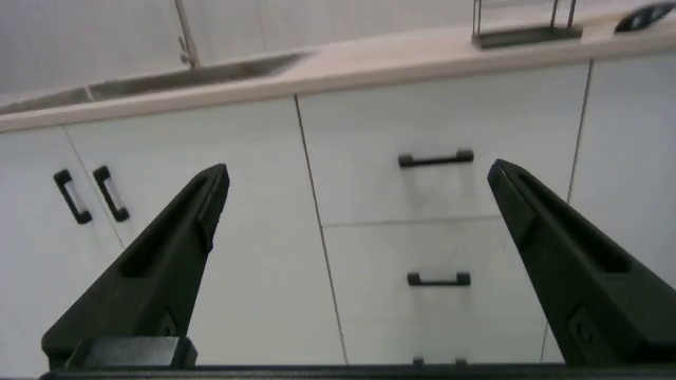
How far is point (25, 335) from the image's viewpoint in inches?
32.67

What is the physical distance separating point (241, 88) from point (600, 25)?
1.773ft

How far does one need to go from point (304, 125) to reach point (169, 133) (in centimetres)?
21.4

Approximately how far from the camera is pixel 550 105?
446 mm

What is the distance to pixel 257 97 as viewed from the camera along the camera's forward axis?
484 millimetres

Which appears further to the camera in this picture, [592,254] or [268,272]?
[268,272]

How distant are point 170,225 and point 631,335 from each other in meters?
0.11

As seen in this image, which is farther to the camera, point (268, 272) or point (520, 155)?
point (268, 272)

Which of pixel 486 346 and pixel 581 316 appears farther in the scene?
pixel 486 346

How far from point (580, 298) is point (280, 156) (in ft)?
1.54

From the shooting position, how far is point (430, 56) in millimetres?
482

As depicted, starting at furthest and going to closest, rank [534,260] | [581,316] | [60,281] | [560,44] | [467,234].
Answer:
1. [60,281]
2. [467,234]
3. [560,44]
4. [534,260]
5. [581,316]

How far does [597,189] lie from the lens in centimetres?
49.1

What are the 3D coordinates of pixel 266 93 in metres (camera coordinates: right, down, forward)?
(-0.100, -0.142, 0.480)

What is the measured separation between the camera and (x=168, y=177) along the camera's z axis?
0.57m

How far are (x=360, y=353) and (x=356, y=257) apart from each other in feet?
0.77

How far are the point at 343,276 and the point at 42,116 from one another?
0.56 m

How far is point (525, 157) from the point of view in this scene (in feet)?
1.58

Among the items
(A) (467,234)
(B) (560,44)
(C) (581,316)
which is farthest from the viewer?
(A) (467,234)

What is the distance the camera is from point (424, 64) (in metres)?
0.44

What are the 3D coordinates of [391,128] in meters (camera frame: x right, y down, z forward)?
(0.073, -0.095, 0.485)

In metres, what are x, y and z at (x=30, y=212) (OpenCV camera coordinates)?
(-0.584, 0.031, 0.654)

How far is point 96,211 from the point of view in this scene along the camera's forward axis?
2.064 feet
